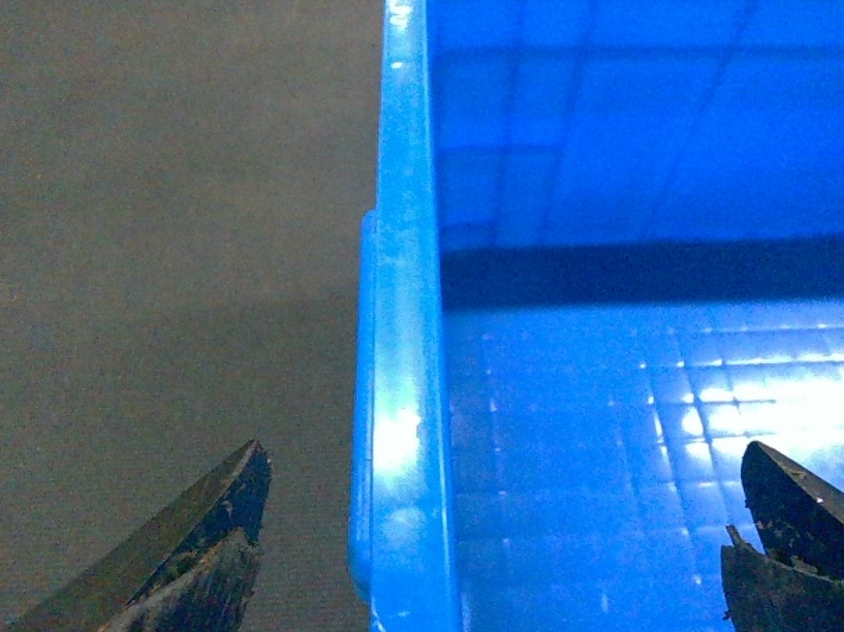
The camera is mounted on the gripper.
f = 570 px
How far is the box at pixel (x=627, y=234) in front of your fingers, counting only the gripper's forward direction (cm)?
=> 25.6 centimetres.
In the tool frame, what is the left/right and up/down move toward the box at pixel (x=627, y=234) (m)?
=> Right by 0.096 metres / down by 0.052 metres.
